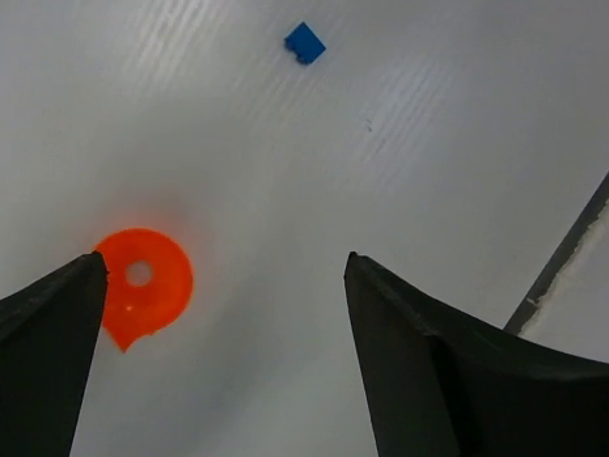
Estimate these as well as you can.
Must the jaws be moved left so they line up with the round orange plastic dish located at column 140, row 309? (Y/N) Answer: Y.
